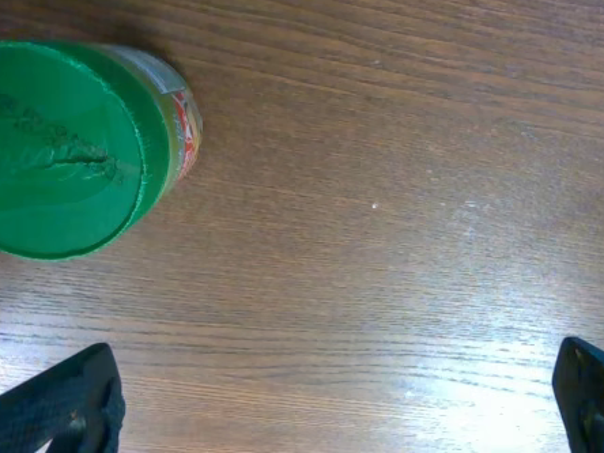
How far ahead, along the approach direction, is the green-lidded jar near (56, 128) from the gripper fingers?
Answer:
About 5.4 cm
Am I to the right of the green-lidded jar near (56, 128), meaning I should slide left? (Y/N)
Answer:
Y
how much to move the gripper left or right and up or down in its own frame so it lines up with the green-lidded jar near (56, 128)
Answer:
Left by 8.2 cm; up by 3.7 cm
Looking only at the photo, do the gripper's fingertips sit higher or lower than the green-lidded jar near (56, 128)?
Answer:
Lower
